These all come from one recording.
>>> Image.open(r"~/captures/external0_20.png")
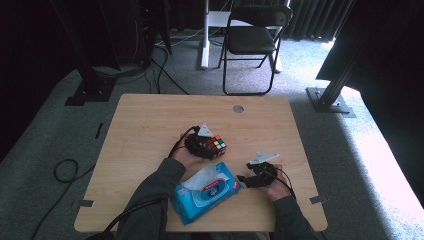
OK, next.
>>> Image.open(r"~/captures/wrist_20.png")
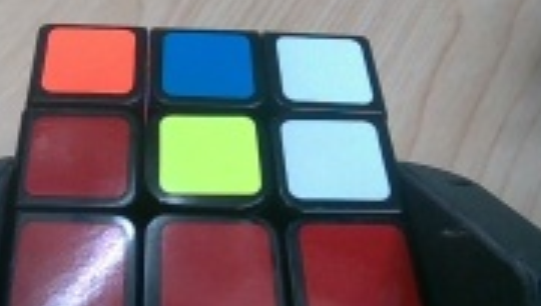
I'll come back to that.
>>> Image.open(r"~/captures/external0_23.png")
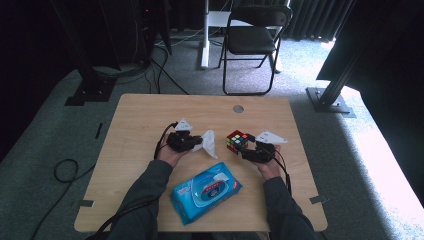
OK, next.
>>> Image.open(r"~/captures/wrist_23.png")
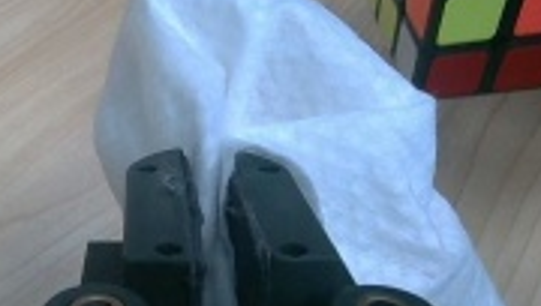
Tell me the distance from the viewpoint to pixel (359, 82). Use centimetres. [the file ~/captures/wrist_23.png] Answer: 10.8
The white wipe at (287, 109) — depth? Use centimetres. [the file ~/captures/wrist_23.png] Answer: 10.6
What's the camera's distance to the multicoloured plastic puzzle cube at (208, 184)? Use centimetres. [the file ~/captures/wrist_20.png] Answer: 9.3
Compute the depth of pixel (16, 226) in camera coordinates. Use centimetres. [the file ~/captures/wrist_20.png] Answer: 8.4
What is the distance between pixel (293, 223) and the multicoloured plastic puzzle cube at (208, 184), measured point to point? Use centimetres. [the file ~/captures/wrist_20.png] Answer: 1.3
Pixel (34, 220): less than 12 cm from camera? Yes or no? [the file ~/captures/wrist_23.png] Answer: No
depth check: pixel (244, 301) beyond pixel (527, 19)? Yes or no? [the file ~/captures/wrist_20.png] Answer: No
